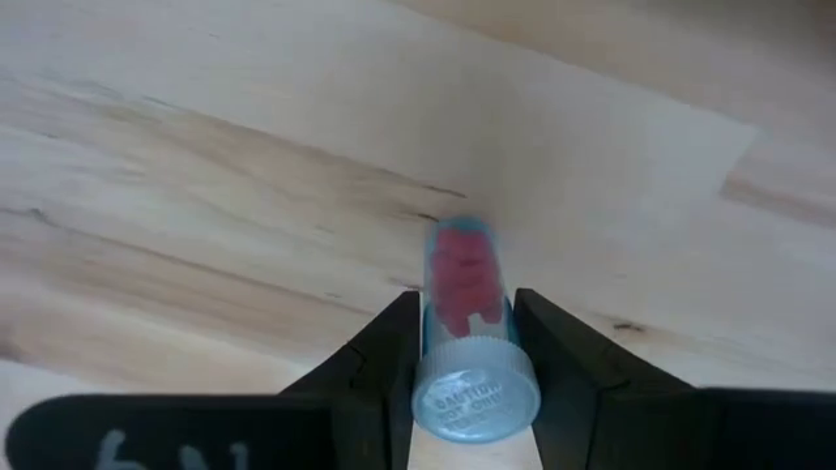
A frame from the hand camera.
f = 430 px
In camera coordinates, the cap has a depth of 0.079 m.
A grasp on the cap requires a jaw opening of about 0.023 m.
